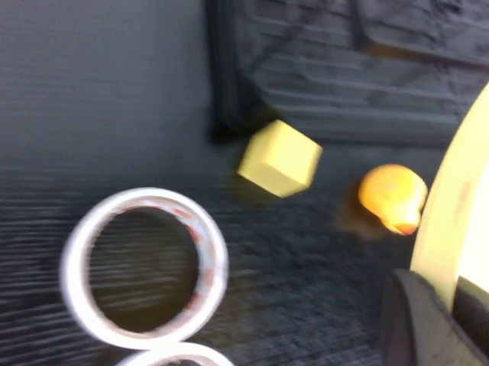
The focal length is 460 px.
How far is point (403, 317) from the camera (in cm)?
9.2
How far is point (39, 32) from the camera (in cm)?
31.6
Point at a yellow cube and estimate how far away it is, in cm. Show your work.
Position in the image: (279, 158)
Edge pixels: (264, 189), (298, 131)
Size in pixels = √((298 − 264)² + (189 − 131)²) = 67 px
True size ≈ 5.3 cm
Depth = focal length × true size / size in pixels = 460 × 5.3 / 67 = 36.4 cm
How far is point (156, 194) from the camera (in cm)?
29.9
